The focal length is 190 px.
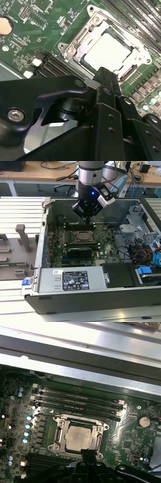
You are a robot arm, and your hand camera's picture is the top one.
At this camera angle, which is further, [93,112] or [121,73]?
[121,73]

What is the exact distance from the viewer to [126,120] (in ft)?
0.34

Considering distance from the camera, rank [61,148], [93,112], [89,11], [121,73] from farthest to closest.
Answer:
[121,73]
[89,11]
[93,112]
[61,148]

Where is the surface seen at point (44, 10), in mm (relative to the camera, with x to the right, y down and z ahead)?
(-41, -80, 220)

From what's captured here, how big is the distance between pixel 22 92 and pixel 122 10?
0.553 ft

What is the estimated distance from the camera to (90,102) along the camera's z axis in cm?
11.4

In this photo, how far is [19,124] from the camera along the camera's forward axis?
0.07 metres

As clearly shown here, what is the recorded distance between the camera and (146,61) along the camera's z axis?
23.6cm

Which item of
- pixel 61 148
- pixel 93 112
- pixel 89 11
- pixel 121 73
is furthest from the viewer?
pixel 121 73

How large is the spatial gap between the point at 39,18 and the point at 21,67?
0.07m

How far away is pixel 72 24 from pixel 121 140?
0.572 feet

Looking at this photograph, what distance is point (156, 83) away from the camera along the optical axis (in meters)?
0.25

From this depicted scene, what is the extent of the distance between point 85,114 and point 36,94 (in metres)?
0.04

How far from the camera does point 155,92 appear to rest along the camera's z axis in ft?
0.83

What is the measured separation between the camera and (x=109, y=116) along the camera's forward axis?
3.63 inches

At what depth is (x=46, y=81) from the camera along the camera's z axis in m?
0.10

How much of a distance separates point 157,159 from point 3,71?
0.21 meters

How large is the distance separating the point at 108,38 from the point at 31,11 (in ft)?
0.31

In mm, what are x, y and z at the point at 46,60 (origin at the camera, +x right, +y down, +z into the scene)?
(-42, -24, 233)

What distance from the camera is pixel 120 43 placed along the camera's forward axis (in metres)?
0.22

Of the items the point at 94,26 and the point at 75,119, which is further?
the point at 94,26

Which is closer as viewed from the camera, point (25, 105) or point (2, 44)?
point (25, 105)

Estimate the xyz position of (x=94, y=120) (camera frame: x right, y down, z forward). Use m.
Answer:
(0.007, 0.019, 0.088)
